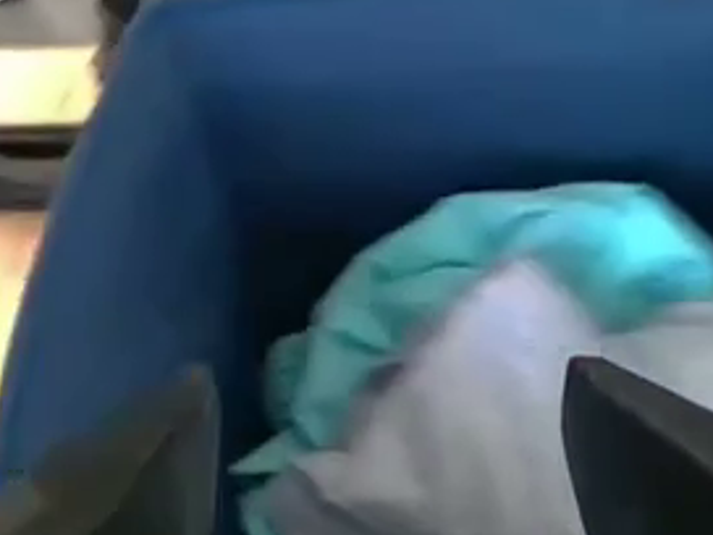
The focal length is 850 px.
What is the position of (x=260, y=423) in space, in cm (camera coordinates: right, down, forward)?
(-4.7, 7.5, 40.8)

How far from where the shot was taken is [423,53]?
33.9cm

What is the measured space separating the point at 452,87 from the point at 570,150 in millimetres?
64

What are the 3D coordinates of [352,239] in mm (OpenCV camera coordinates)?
(-2, -13, 407)

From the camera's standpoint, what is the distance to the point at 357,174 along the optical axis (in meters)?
0.380

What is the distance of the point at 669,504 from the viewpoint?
0.081 metres

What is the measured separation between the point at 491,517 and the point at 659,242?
0.127m

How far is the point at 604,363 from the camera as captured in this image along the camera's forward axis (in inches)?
4.09

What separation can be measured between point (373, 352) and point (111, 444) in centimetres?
28.2

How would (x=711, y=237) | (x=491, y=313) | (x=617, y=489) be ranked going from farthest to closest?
(x=711, y=237), (x=491, y=313), (x=617, y=489)

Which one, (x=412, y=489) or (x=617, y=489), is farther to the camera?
(x=412, y=489)

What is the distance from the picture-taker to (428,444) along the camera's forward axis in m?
0.315

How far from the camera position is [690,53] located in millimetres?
347

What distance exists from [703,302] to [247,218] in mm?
198

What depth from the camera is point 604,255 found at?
0.344 meters

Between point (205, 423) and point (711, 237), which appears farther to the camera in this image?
point (711, 237)

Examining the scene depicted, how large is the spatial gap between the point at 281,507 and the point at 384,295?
9.8 cm

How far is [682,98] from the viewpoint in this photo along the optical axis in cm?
36.2

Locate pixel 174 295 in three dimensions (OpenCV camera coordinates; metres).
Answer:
(-0.070, 0.010, 0.321)

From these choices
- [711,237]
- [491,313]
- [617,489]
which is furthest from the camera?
[711,237]

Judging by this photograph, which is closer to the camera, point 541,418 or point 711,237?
point 541,418

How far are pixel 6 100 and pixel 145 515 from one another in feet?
2.195

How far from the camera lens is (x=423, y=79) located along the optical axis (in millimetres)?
347
